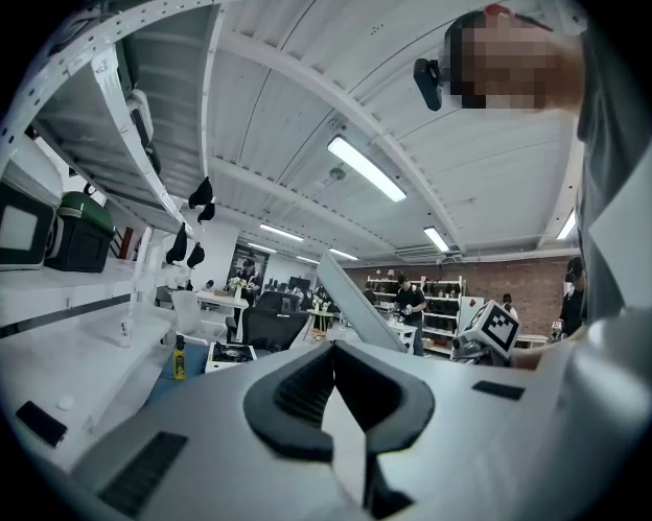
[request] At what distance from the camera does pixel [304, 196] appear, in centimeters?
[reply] 294.4cm
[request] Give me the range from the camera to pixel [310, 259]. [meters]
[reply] 5.158m
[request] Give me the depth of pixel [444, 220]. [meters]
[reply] 2.322m
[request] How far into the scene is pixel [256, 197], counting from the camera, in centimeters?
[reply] 326.4cm
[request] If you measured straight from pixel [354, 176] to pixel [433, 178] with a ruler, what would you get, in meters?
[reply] 1.128m
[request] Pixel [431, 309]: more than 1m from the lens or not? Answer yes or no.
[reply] yes
